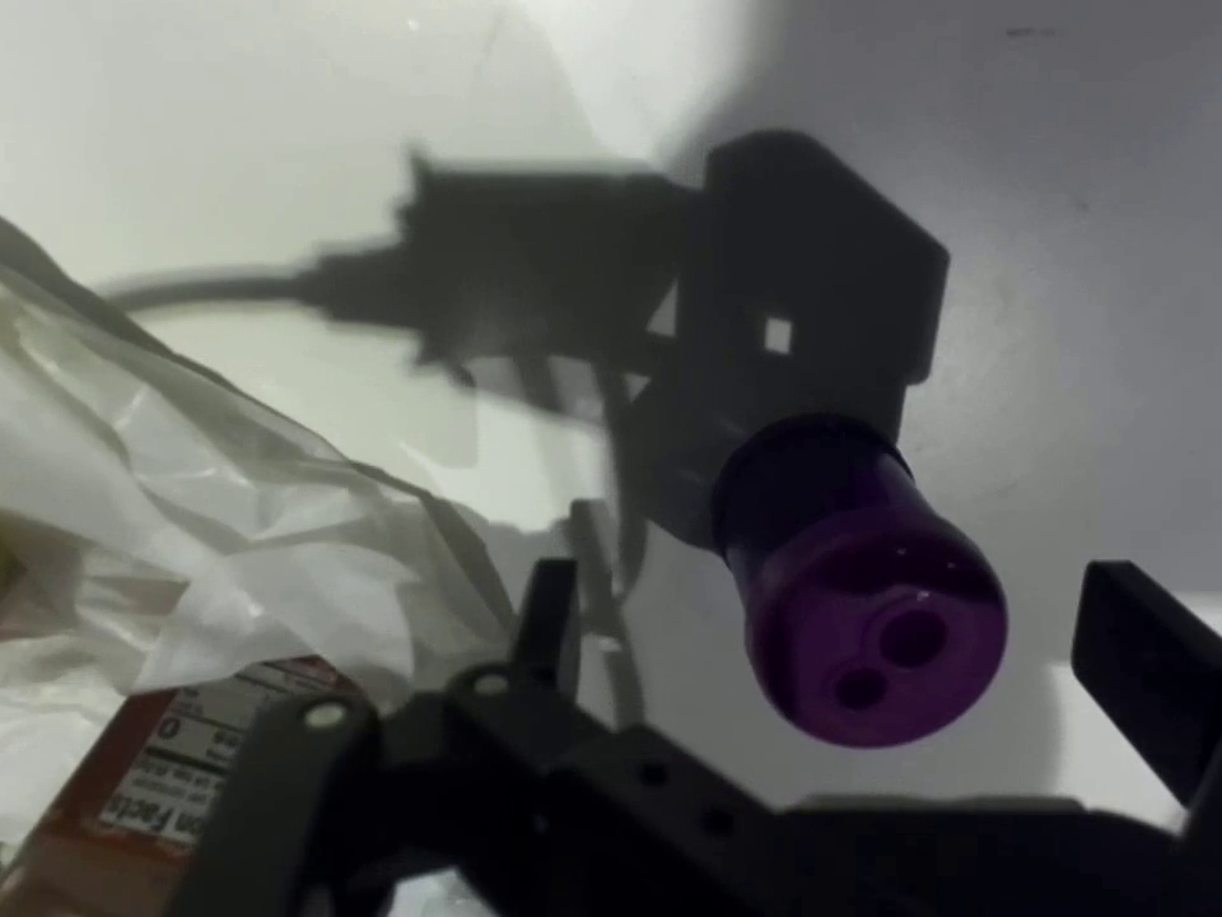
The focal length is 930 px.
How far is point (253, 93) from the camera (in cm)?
17.0
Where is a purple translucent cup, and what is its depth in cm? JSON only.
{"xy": [870, 587], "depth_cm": 15.4}
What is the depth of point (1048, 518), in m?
0.219
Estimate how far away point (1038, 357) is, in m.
0.202
